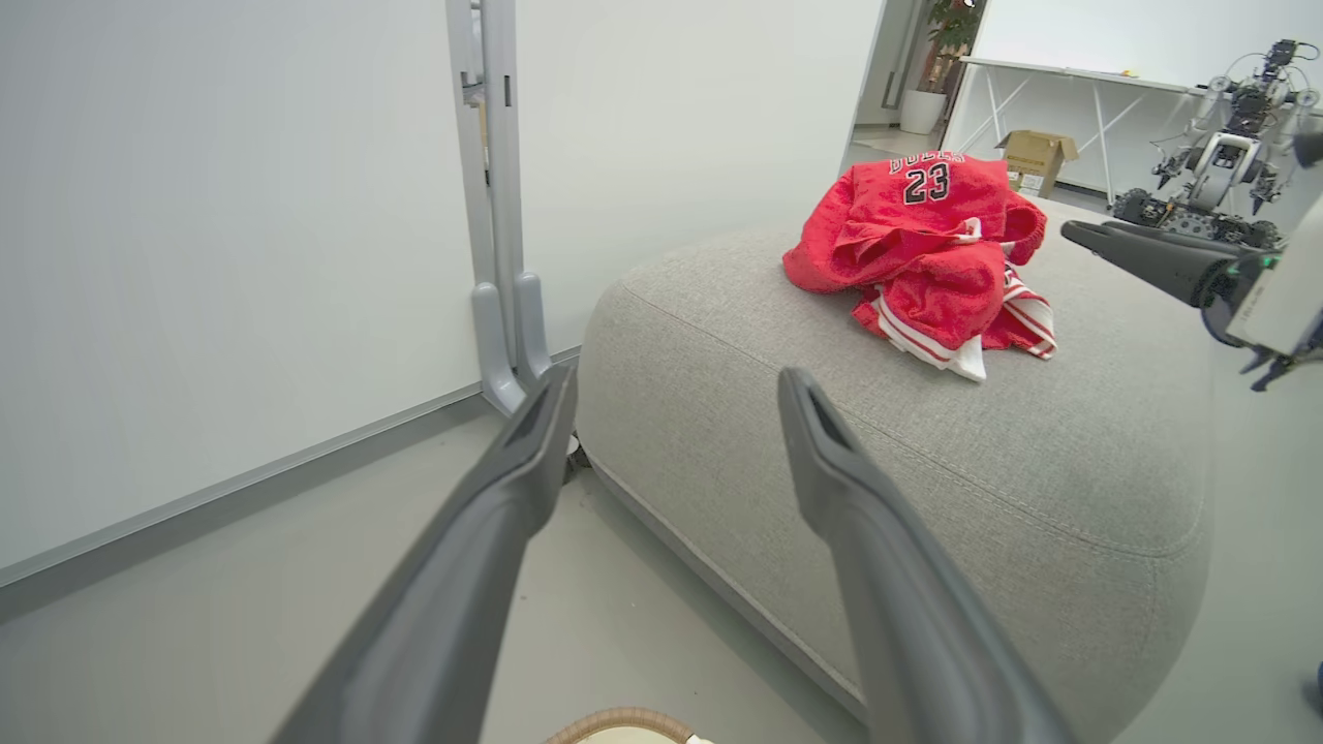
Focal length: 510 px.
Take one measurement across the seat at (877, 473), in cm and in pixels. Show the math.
Real size ≈ 51.9 cm
Opposite edges: (602, 473), (1208, 473)
Size in the image = 1208 - 602 = 606 px
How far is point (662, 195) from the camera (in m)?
0.89
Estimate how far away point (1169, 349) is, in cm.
44.7
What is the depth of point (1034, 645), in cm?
30.2
